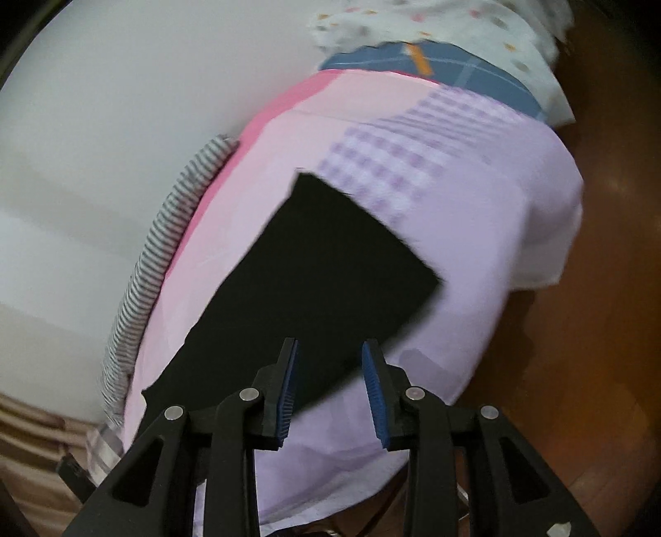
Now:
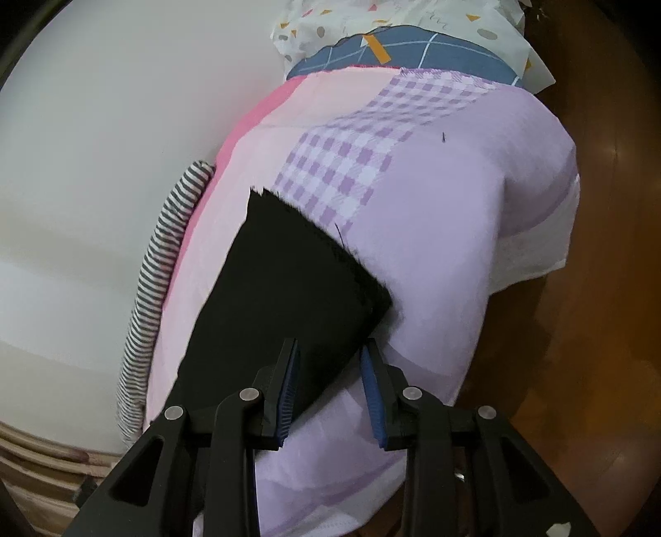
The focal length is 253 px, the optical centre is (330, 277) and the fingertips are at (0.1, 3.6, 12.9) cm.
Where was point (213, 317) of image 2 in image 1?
[235, 292]
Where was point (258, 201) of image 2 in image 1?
[306, 182]
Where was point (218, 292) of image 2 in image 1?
[245, 266]
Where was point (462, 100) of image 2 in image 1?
[496, 126]
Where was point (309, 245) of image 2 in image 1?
[361, 230]
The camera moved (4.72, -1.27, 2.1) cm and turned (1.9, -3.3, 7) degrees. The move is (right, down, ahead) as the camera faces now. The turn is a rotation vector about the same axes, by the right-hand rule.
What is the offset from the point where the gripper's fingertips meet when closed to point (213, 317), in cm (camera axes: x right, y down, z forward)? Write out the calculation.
Match in image 1: (235, 292)
Lens distortion: too large to triangulate
Depth by eye ≈ 25.1 cm
Right of the camera ≈ -12.7 cm
Down from the camera ≈ 4.3 cm
From the fingertips = (right, down, depth) - fingertips = (-12.7, 4.3, 25.1) - (0.1, 3.6, 12.9) = (-12.8, 0.7, 12.2) cm
Between the fingers? no
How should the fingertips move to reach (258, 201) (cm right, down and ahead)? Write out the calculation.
Match in image 1: (306, 182)
Lens distortion: small
Without the rotation = (306, 182) rotated by (-1.9, 3.3, -7) degrees = (310, 195)
Shift in x = 310 - 258 = 52 px
Pixels from centre = 310 - 330 = -20 px
Depth = (focal length · move right - pixels from centre · move ahead) / shift = (253 · 4.72 - (-20) · 2.1) / 52 = (1194.16 - (-42)) / 52 = 1236.16 / 52 = 23.8 cm
Right of the camera ≈ -7.2 cm
Down from the camera ≈ -7.6 cm
From the fingertips = (right, down, depth) - fingertips = (-7.2, -7.6, 23.8) - (0.1, 3.6, 12.9) = (-7.3, -11.2, 10.9) cm
Between the fingers? no
